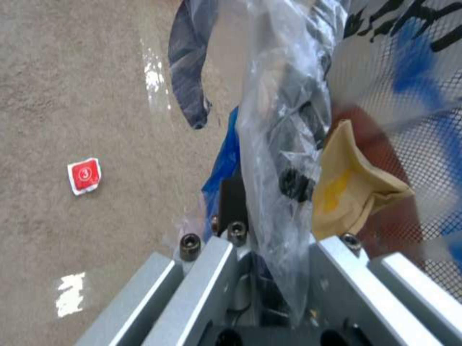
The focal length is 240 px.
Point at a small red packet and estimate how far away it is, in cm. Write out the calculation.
Location: (84, 173)
Edges: (70, 180), (100, 171)
Span in the image = sqrt((100 - 70)^2 + (180 - 171)^2) = 31 px
Real span: about 5.0 cm
Distance = focal length * real span / span in the image = 240 * 5.0 / 31 = 38.7 cm
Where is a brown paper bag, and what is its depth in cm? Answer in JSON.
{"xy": [353, 189], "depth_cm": 18.4}
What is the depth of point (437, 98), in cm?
16.4
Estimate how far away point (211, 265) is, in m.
0.078
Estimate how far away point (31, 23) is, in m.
0.450
